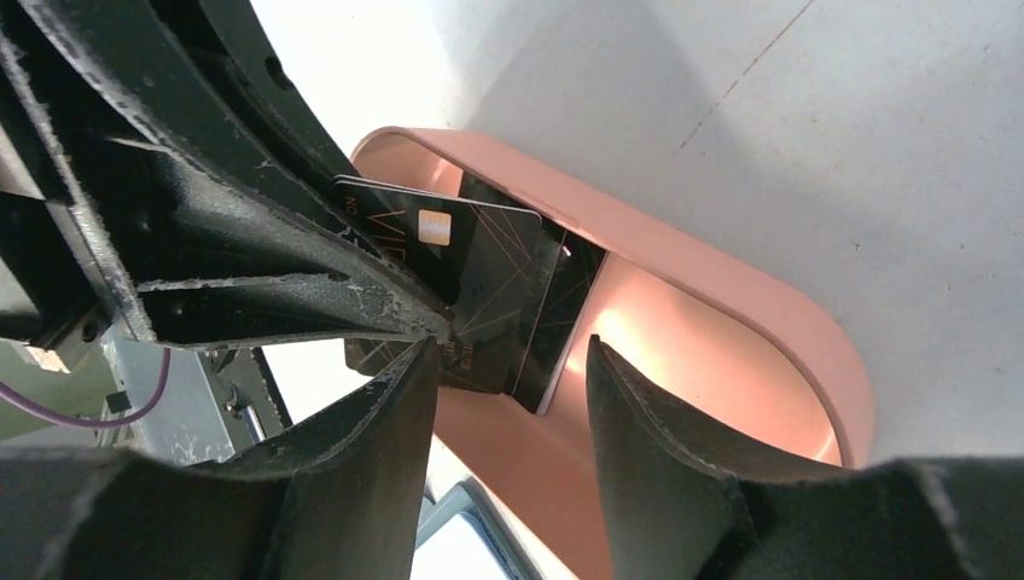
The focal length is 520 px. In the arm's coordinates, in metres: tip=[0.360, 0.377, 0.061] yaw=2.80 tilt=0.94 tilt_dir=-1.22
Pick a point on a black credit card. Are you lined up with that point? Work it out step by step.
Black credit card: at (460, 241)
Where the gripper would land if lowered straight down: (594, 318)
Gap right in the image ≈ -0.013 m
Gap up in the image ≈ 0.031 m
Image right, in the arm's axes = (cos(yaw), sin(yaw)) = (cos(2.80), sin(2.80)) = (-0.942, 0.335)
Image up, in the arm's axes = (-sin(yaw), cos(yaw)) = (-0.335, -0.942)
Move = gap right × image right + gap up × image up = -0.013 × (-0.942, 0.335) + 0.031 × (-0.335, -0.942) = (0.002, -0.034) m
New position = tip + move = (0.360, 0.377) + (0.002, -0.034) = (0.362, 0.343) m
Length of the move = √(0.002² + (-0.034)²) = 0.034 m
Lined up (within 0.02 m)? 0.034 ≥ 0.02, so no
